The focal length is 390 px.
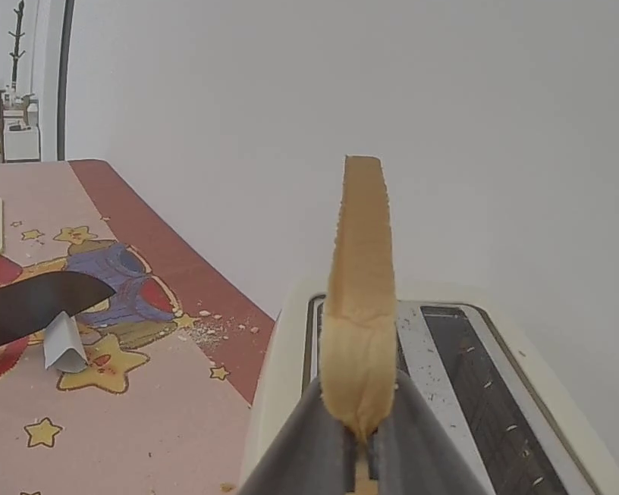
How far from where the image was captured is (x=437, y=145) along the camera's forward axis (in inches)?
10.23

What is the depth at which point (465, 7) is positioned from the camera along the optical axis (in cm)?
21.9

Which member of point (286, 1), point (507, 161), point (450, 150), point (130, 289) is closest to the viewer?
point (507, 161)

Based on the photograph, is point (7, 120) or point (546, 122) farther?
point (7, 120)

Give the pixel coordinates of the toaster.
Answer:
(457,438)

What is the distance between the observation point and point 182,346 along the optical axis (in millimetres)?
405

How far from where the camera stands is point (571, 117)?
186 millimetres

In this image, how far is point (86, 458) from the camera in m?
0.266

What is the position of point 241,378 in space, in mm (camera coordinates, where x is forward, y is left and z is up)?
(375, 65, -125)

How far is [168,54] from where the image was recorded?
1.985 ft

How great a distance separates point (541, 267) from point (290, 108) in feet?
0.892

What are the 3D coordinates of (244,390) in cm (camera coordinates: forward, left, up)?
(36.2, 6.0, -13.2)

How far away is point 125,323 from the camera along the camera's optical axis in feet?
1.384

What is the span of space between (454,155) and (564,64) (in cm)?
9.5

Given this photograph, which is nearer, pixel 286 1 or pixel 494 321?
pixel 494 321

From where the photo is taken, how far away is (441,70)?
0.801 ft

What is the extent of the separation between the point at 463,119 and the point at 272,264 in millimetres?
269

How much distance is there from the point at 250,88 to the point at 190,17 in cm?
22.7
